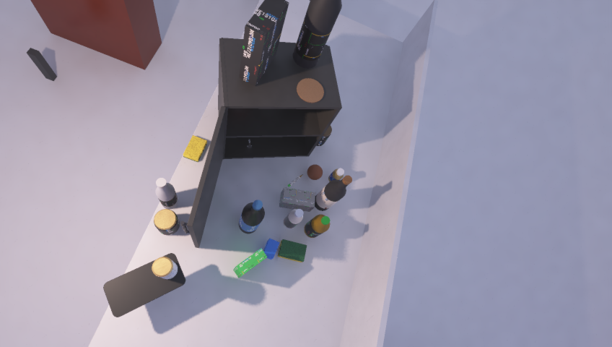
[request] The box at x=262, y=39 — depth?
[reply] roughly 2.7 ft
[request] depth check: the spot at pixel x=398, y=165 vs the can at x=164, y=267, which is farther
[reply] the spot at pixel x=398, y=165
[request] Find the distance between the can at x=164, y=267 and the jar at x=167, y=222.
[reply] roughly 0.8 ft
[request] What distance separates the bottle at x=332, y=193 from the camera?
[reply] roughly 3.9 ft
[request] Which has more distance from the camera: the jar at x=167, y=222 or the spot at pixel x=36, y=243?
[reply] the spot at pixel x=36, y=243
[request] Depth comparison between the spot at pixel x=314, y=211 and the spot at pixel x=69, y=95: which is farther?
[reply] the spot at pixel x=69, y=95
